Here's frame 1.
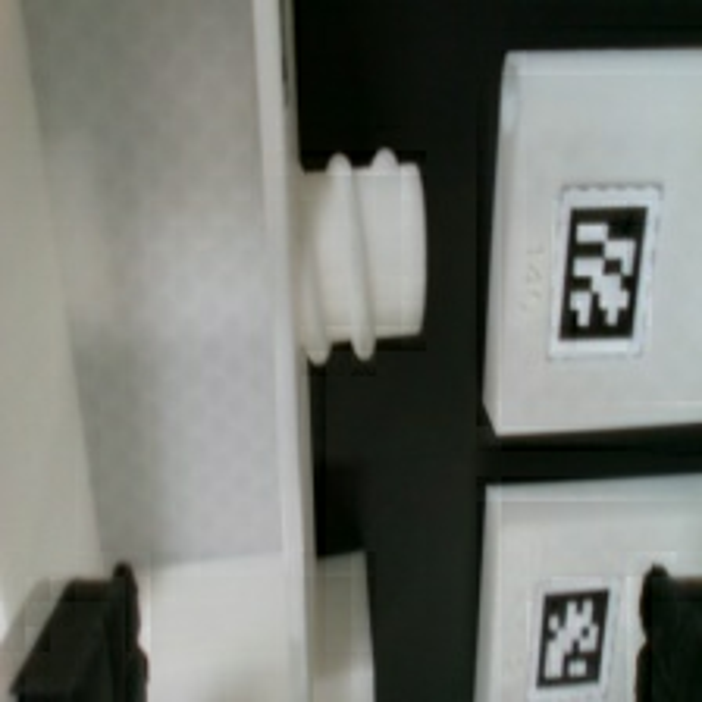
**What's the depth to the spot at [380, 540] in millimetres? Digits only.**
149

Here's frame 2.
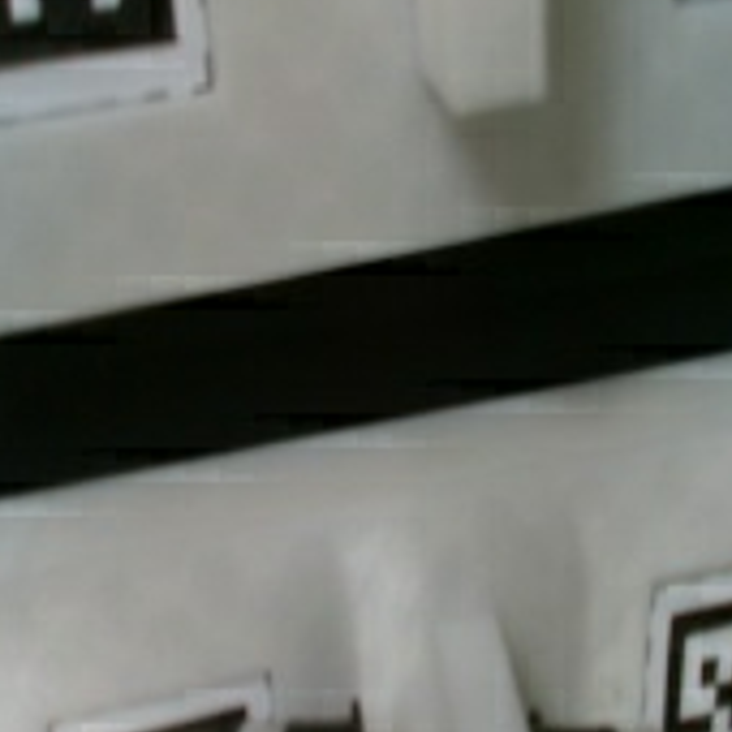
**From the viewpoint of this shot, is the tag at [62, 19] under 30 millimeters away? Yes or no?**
no

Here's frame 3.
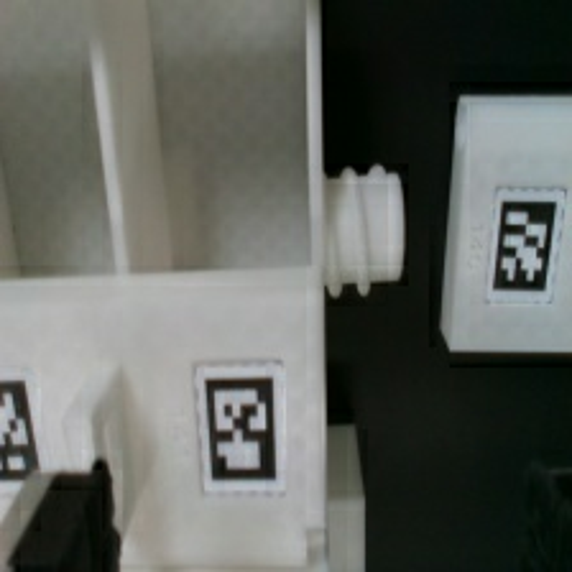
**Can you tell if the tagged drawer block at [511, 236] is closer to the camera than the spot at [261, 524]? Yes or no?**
no

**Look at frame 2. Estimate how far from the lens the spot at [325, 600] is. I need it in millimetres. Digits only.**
75

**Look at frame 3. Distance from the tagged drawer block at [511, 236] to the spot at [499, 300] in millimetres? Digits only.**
15

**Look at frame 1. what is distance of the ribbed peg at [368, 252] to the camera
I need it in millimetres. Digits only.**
91

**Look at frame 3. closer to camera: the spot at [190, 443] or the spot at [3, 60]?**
spot at [190, 443]

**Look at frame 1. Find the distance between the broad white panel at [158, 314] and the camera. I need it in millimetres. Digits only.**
128

